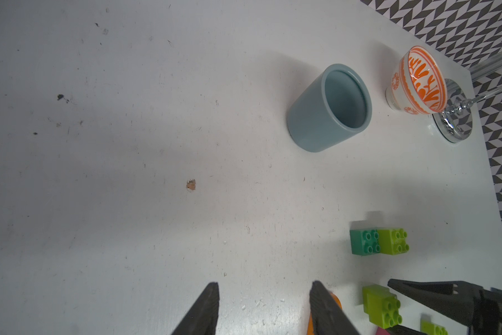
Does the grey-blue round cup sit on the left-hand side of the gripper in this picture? No
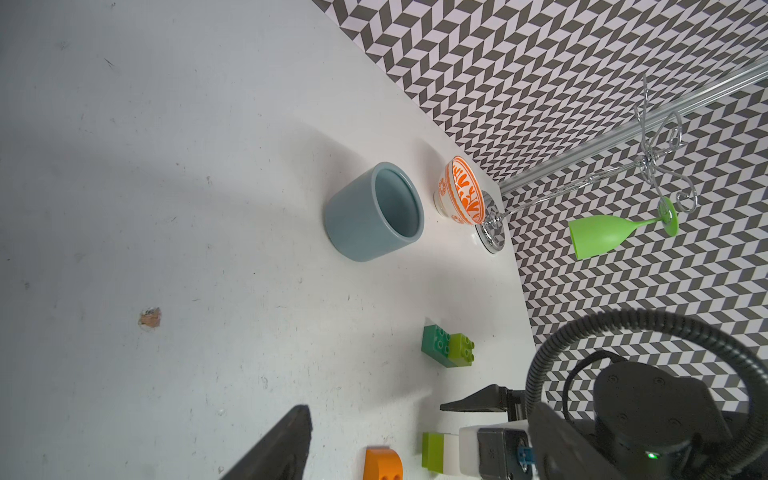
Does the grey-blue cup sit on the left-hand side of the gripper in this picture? Yes
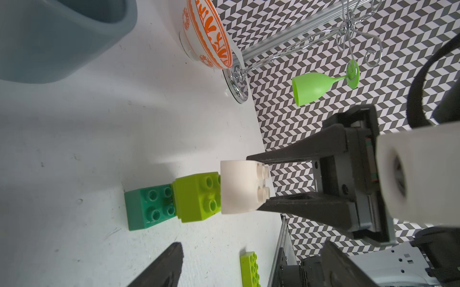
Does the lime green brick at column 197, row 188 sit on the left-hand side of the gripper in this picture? Yes
